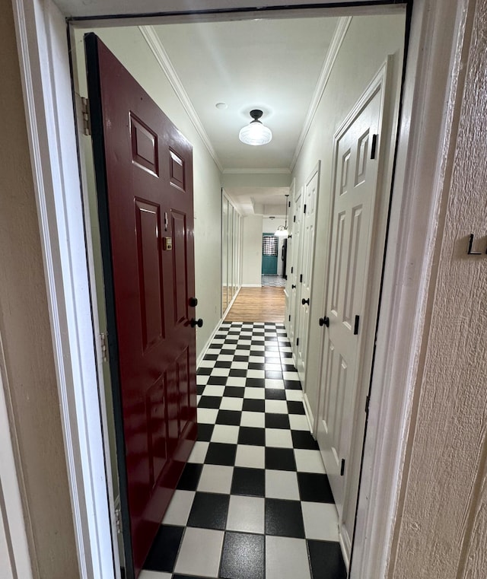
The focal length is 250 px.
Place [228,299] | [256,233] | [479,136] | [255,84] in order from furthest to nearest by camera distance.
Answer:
[256,233] > [228,299] > [255,84] > [479,136]

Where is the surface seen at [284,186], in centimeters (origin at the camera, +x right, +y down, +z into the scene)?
(72, -183, 446)

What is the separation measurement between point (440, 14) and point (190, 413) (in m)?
2.01

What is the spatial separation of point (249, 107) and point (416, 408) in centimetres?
276

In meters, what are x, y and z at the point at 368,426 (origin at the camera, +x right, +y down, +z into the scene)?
(0.39, 0.43, 0.79)

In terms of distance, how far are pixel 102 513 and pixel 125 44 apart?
2.14 m

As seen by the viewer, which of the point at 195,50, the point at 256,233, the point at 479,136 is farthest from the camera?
the point at 256,233

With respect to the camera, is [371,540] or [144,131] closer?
[371,540]

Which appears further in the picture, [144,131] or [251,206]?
[251,206]

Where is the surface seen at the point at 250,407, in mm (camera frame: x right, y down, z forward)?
(64, 1047, 2236)

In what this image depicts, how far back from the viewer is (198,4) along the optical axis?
1.99ft

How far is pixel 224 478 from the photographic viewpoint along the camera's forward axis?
1.54m

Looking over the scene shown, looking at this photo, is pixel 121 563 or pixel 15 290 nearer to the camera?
pixel 15 290

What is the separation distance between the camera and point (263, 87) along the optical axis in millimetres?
2109

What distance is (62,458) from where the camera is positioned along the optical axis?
2.63 feet

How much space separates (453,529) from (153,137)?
5.60ft

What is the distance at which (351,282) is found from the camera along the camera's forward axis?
48.5 inches

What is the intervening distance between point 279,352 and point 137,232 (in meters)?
2.85

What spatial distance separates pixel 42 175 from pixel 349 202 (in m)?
1.23

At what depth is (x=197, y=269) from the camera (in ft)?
9.27

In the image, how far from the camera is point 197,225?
9.24 feet

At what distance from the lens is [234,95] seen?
2.22m

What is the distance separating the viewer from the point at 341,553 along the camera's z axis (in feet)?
3.78
